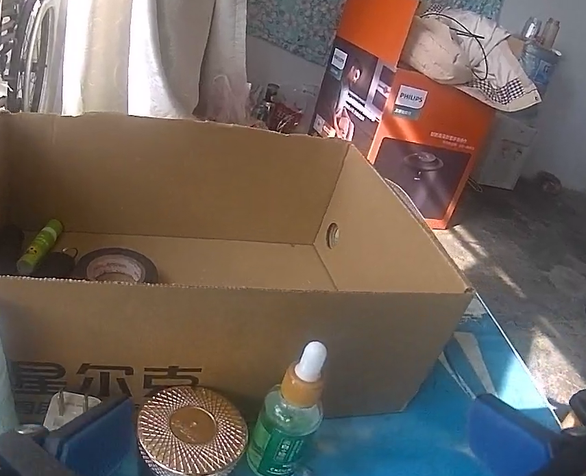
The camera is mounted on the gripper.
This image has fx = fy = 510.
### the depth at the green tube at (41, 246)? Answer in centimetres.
~39.4 cm

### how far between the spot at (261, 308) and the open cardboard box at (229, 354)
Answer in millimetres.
~36 mm

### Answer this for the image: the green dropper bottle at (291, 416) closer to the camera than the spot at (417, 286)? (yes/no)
yes

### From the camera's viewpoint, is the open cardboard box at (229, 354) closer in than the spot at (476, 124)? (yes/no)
yes

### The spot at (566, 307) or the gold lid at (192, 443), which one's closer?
the gold lid at (192, 443)

